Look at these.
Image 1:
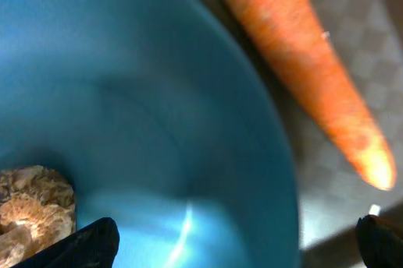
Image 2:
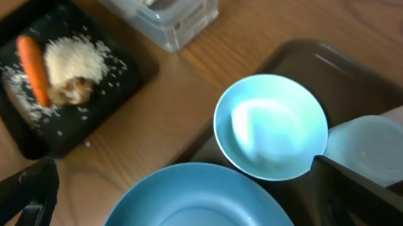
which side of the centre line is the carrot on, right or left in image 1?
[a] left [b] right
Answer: [b] right
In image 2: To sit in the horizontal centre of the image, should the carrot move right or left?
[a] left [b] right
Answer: [b] right
